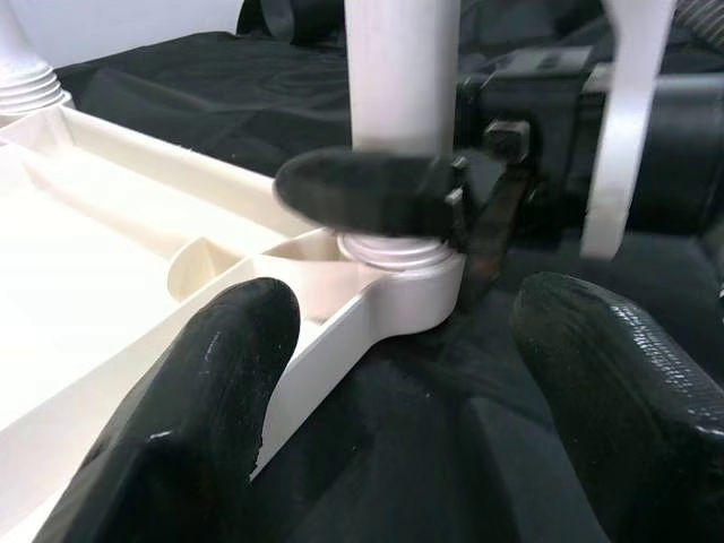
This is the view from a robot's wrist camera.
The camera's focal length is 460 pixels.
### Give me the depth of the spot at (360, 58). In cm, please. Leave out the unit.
14.3

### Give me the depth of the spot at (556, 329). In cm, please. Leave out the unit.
8.2

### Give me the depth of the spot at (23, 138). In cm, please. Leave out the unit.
27.8

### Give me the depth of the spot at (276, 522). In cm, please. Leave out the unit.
14.0

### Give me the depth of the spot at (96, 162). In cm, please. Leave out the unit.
29.2

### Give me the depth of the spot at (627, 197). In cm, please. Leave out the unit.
12.2

